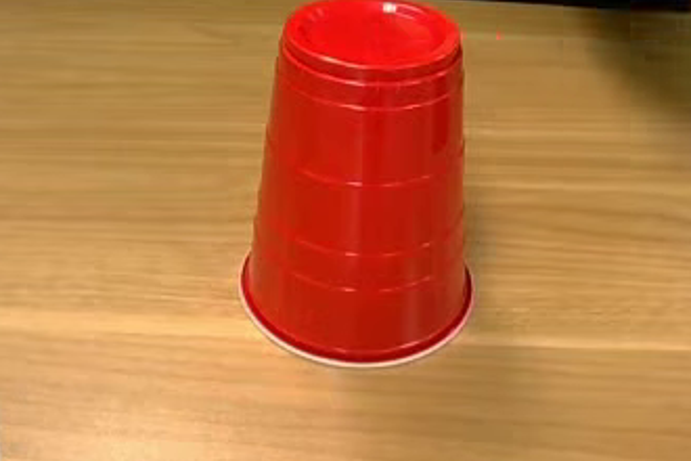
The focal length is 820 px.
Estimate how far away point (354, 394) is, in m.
0.287
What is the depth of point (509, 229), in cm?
37.5
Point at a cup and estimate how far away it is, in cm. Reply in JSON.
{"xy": [354, 277], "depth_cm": 28.5}
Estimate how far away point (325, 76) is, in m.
0.260
